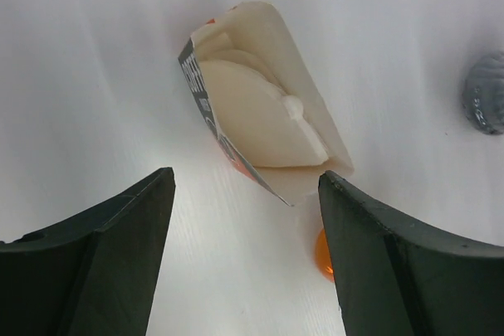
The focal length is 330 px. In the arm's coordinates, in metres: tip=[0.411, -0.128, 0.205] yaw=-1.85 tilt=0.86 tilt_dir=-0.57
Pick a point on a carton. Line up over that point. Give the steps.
Carton: pixel (252, 28)
Where the gripper would land: (188, 147)
Gap right in the image: about 0.025 m
Gap up in the image: about 0.087 m
Image right, in the arm's axes = (cos(yaw), sin(yaw)) = (cos(-1.85), sin(-1.85)) = (-0.276, -0.961)
Image up, in the arm's axes = (-sin(yaw), cos(yaw)) = (0.961, -0.276)
Move = gap right * image right + gap up * image up = 0.025 * (-0.276, -0.961) + 0.087 * (0.961, -0.276) = (0.077, -0.048) m
Goal = tip + move = (0.411, -0.128) + (0.077, -0.048) = (0.488, -0.176) m
Length of the move = sqrt(0.077^2 + (-0.048)^2) = 0.091 m
Lined up already (within 0.02 m)? 0.091 >= 0.02, so no
